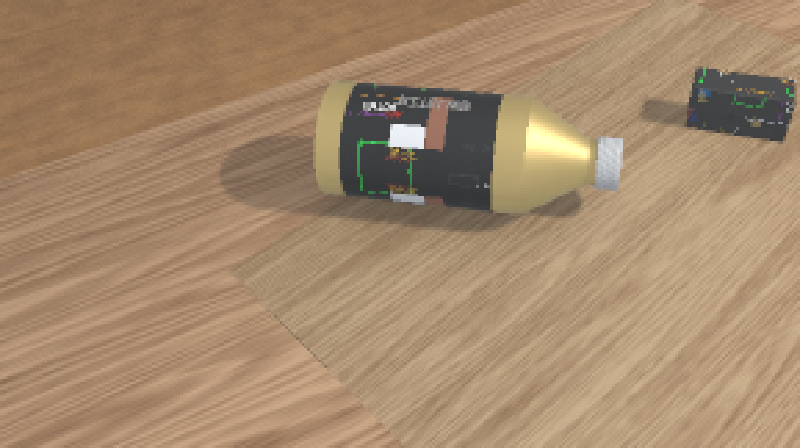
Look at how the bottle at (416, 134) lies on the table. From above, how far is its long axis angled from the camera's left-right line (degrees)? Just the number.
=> 12
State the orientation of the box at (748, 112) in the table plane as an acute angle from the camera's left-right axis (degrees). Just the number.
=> 19
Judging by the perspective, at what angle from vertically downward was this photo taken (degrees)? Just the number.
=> 44
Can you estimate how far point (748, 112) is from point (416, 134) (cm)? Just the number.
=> 22.1
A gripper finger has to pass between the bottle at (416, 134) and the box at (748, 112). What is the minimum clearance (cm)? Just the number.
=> 8.1
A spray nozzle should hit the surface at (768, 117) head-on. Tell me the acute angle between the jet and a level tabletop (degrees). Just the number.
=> 0
